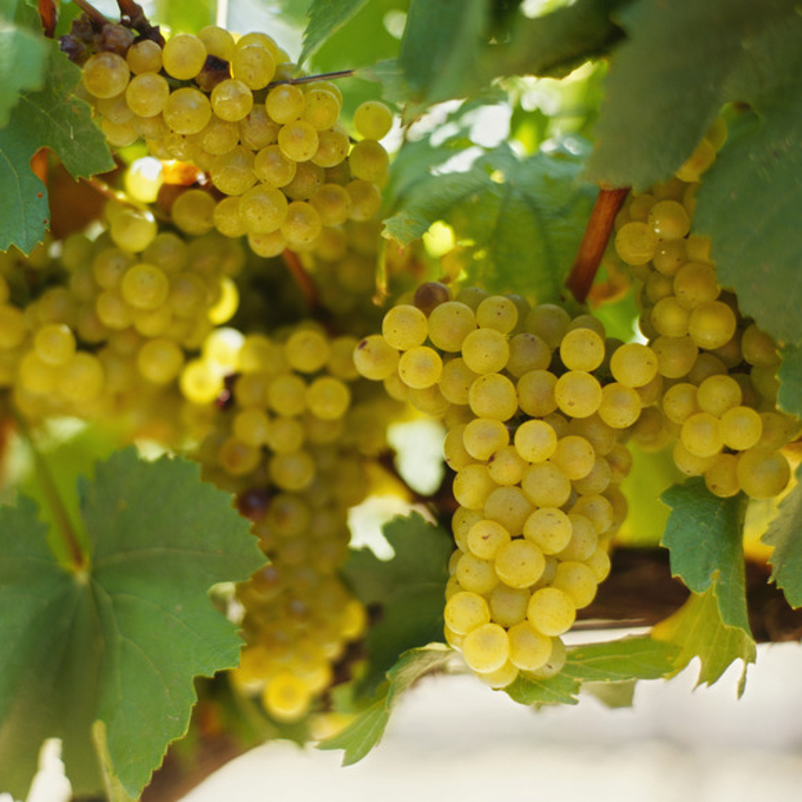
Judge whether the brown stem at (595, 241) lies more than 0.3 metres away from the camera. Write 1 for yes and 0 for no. 1
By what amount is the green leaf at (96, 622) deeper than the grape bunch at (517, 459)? 0.084 metres
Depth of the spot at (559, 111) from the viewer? 0.559 metres
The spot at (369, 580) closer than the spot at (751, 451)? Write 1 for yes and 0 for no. 0
